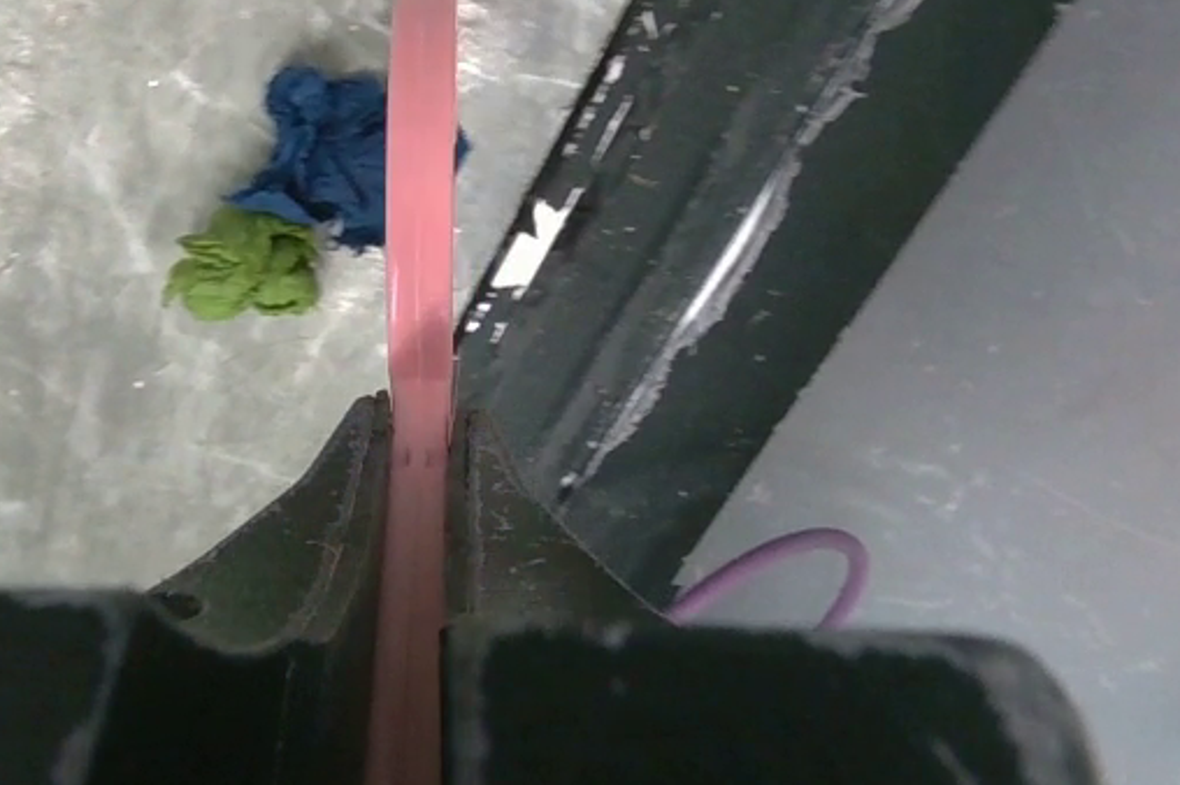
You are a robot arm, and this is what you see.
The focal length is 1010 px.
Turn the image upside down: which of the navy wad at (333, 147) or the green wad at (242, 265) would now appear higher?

The green wad

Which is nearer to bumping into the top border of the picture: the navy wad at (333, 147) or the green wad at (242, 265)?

The navy wad

